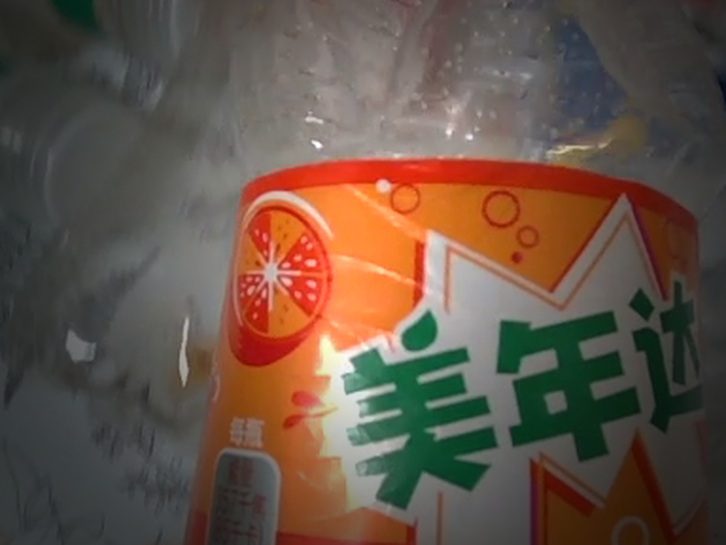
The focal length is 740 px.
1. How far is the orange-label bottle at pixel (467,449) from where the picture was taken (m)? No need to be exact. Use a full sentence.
The orange-label bottle at pixel (467,449) lies at roughly 0.06 m from the camera.
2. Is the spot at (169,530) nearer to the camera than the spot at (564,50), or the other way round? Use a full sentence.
When the spot at (564,50) and the spot at (169,530) are compared by distance to the camera, the closer is the spot at (564,50).
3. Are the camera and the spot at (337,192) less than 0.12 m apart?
yep
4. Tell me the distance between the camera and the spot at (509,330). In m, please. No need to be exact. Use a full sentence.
Looking through the camera, the spot at (509,330) is about 0.06 m away.
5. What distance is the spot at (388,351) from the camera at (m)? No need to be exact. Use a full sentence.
The distance between the camera and the spot at (388,351) comes out to 0.06 m.
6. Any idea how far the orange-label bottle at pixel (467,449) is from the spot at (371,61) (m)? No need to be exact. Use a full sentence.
The orange-label bottle at pixel (467,449) and the spot at (371,61) are 0.04 m apart.
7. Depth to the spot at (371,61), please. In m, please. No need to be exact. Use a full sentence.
The depth of the spot at (371,61) is 0.08 m.
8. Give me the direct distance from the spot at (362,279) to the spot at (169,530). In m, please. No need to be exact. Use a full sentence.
The segment joining the spot at (362,279) and the spot at (169,530) has a length of 0.14 m.
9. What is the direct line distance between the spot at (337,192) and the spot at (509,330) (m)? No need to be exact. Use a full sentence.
Between the spot at (337,192) and the spot at (509,330), the distance is 0.02 m.
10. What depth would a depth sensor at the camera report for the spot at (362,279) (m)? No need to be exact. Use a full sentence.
In camera coordinates, the spot at (362,279) has a depth of 0.07 m.
